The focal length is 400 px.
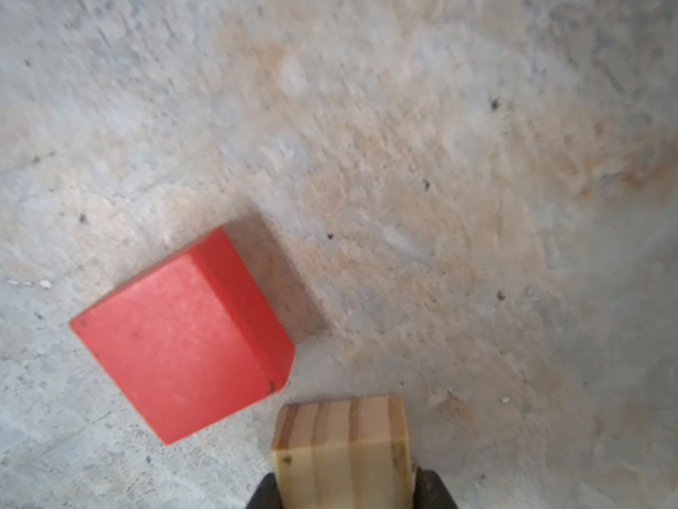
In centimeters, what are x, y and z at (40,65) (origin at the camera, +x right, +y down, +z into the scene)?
(-5.5, -3.3, 7.6)

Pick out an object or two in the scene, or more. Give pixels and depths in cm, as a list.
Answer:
- red cube (183,342): 7.4 cm
- tan cube (346,477): 8.3 cm

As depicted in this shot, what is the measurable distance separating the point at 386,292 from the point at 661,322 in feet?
0.20

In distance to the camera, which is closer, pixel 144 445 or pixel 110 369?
pixel 110 369

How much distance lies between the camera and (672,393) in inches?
3.57

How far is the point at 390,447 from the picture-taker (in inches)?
3.19

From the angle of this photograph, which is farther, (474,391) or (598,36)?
(474,391)

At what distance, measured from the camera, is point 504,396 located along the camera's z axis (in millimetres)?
92

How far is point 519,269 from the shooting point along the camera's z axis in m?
0.08

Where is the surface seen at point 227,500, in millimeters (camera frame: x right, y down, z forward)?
(-30, 61, 104)

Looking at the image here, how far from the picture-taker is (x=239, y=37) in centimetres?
7.4

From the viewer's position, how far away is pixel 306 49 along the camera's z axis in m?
0.07

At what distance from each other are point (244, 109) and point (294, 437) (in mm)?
64

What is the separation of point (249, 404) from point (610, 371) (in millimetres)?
82

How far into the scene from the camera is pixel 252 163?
0.08m

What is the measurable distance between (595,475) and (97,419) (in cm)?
12.7

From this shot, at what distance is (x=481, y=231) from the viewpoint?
3.22 inches
